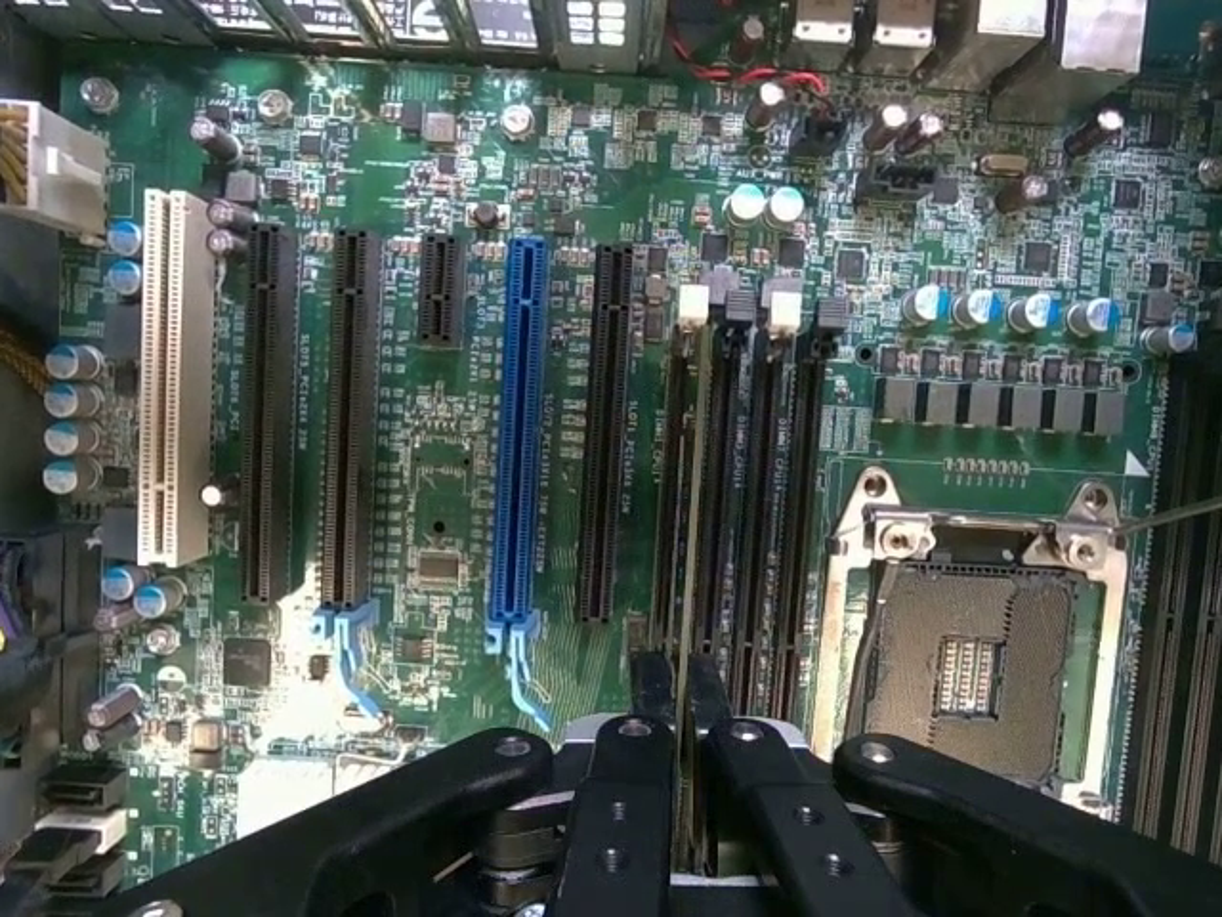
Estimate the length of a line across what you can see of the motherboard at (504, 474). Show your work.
True span ≈ 26.6 cm
Opposite edges: (64, 461), (1154, 495)
Span in pixels = √((1154 − 64)² + (495 − 461)²) = 1091 px
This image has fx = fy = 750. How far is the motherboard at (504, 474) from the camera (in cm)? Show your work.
Distance = focal length × true span / span in pixels = 750 × 26.6 / 1091 = 18.3 cm
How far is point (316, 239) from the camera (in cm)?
17.9
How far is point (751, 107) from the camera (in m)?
0.174
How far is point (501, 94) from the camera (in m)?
0.178
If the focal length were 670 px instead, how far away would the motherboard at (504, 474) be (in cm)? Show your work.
Distance = focal length × true span / span in pixels = 670 × 26.6 / 1091 = 16.3 cm
